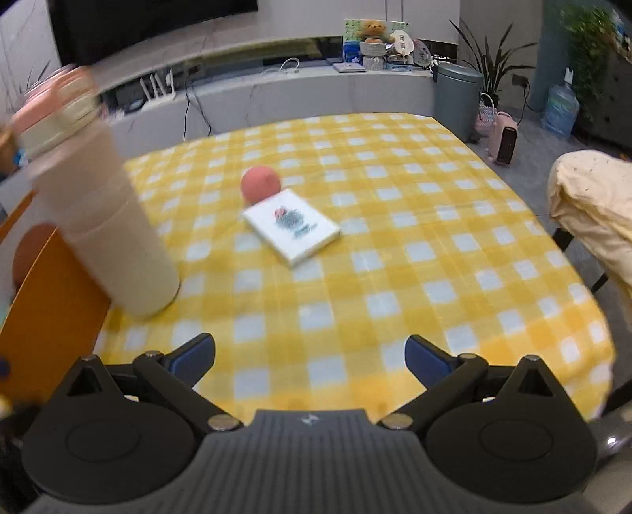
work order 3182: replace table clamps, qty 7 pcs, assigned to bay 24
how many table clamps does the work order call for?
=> 7 pcs
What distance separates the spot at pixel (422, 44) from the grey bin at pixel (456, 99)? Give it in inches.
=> 18.1 inches
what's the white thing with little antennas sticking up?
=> looks like a wifi router
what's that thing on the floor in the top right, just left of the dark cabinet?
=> a big clear water bottle
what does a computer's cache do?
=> keeps often-used data quick to reach
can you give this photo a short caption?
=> robot gripper over a checked tablecloth
